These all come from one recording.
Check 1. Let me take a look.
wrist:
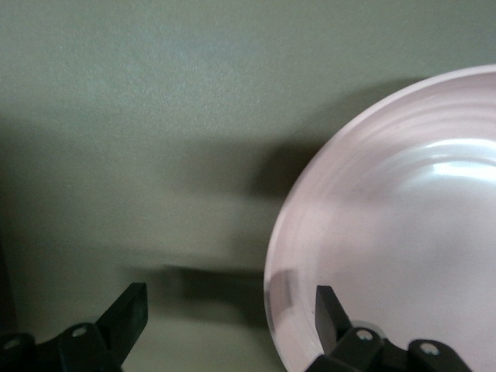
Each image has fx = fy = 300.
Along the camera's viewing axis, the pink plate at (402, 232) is 15.9 cm out.
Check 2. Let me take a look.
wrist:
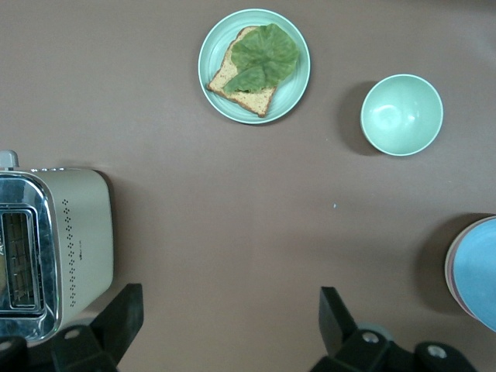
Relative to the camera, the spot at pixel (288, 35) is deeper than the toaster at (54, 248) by 10.8 cm.
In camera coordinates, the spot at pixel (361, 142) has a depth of 55.8 cm.
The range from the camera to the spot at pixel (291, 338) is 59.8 cm.
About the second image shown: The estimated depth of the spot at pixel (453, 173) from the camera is 55.5 cm.
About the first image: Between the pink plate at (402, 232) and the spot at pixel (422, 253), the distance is 1.7 cm.
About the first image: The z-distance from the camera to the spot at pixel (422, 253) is 16.1 cm.
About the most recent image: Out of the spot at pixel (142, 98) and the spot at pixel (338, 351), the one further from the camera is the spot at pixel (142, 98).
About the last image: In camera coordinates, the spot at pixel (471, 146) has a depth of 54.9 cm.
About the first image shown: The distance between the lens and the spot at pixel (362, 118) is 13.7 cm.
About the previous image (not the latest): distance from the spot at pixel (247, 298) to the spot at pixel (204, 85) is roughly 11.9 cm
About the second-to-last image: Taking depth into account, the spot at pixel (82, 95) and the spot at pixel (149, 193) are 6.0 cm apart.
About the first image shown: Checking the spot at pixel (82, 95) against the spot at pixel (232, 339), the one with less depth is the spot at pixel (82, 95).
